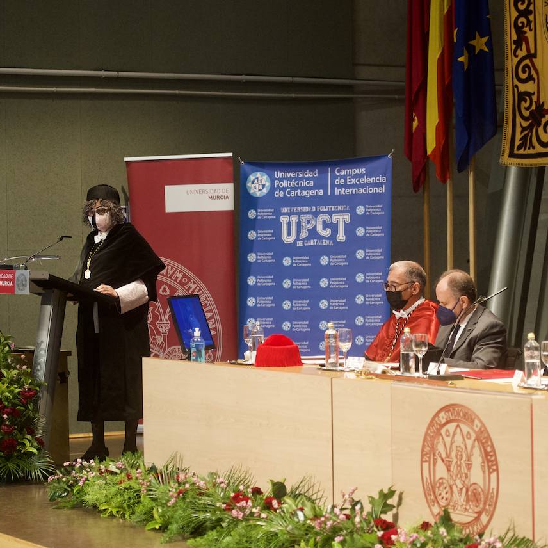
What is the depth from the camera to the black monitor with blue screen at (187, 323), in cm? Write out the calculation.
Opposite edges: (169, 297), (186, 356)
Real size across the view ~ 30.6 cm
Size in the image = sqrt((186 - 169)**2 + (356 - 297)**2) = 61 px
Focal length ~ 1950 px
Distance = focal length * real size / size in the image = 1950 * 30.6 / 61 = 978.2 cm
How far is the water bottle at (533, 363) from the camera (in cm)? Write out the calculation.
Opposite edges: (533, 332), (533, 387)
Real size across the view ~ 17.9 cm
Size in the image = 387 - 332 = 55 px
Distance = focal length * real size / size in the image = 1950 * 17.9 / 55 = 634.6 cm
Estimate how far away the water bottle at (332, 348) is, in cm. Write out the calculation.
Opposite edges: (331, 321), (332, 368)
Real size across the view ~ 18.7 cm
Size in the image = sqrt((332 - 331)**2 + (368 - 321)**2) = 47 px
Distance = focal length * real size / size in the image = 1950 * 18.7 / 47 = 775.9 cm
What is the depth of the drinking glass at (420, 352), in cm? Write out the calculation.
Opposite edges: (421, 333), (421, 373)
Real size across the view ~ 14.7 cm
Size in the image = 373 - 333 = 40 px
Distance = focal length * real size / size in the image = 1950 * 14.7 / 40 = 716.6 cm
